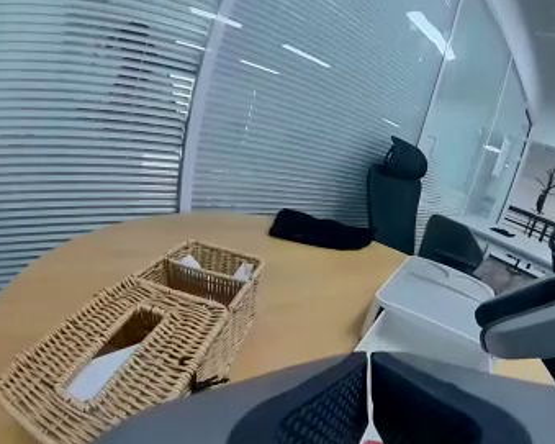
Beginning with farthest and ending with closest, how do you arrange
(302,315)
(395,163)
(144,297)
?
1. (395,163)
2. (302,315)
3. (144,297)

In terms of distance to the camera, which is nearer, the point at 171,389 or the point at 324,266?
the point at 171,389

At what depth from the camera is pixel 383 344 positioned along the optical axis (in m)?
0.306

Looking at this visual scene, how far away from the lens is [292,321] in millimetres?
368

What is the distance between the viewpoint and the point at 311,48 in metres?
0.736

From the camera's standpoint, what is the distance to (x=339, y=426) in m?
0.074

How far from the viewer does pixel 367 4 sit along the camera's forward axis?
0.726 m

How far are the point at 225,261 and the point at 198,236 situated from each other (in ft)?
0.889

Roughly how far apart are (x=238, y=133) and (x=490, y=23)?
6.292 feet

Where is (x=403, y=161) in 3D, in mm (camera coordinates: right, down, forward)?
(524, -271, 946)

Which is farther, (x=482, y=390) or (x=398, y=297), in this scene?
(x=398, y=297)

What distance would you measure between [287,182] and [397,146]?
0.479 meters

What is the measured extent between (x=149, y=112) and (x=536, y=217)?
4.295 m

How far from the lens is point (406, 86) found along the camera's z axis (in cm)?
96.3

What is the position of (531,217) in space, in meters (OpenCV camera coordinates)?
(3.596, -0.119, 2.332)

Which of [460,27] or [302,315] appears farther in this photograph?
[460,27]

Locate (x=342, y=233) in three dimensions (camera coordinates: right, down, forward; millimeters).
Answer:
(197, 35, 738)

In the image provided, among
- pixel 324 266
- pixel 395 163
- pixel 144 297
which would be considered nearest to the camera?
pixel 144 297

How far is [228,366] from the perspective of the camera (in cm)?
27.3

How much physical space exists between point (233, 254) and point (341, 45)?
32.67 inches

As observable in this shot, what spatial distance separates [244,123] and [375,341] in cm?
69.2

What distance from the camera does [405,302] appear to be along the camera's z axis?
30.6 cm

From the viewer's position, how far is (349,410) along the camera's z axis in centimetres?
7.8
